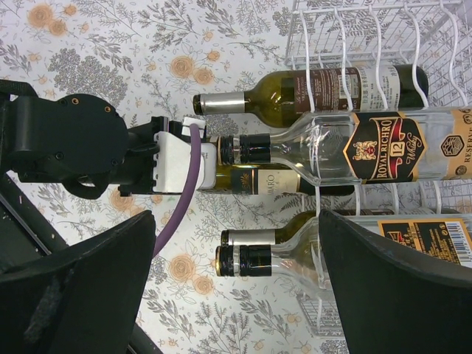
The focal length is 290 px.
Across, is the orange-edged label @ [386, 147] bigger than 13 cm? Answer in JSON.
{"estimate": false}
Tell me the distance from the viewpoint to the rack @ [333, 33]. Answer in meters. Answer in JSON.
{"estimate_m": 0.470}
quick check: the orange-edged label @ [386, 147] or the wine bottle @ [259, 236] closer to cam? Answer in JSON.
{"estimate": "orange-edged label"}
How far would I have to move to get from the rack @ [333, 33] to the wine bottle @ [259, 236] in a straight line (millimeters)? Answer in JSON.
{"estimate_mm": 355}
